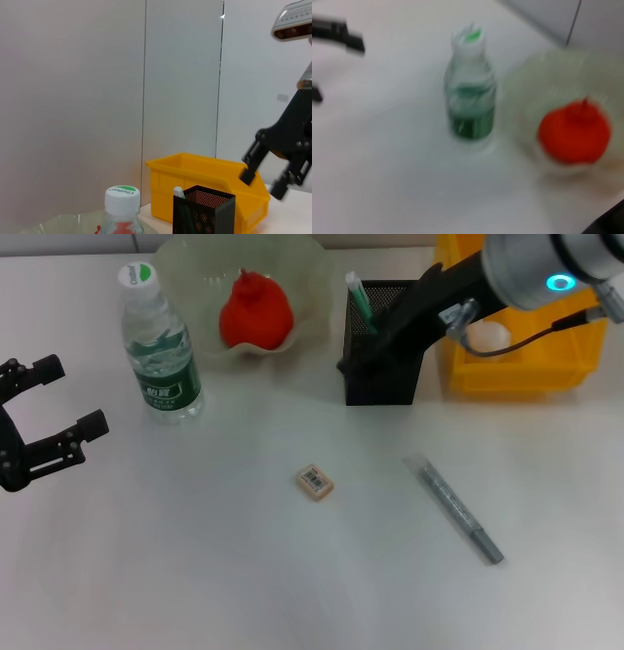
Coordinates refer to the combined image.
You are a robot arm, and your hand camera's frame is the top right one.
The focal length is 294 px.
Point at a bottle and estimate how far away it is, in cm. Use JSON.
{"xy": [470, 92], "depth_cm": 30.7}
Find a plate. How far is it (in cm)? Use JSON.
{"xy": [545, 72], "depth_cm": 44.1}
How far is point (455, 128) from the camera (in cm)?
35.8
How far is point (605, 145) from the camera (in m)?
0.360
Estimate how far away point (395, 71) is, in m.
0.498
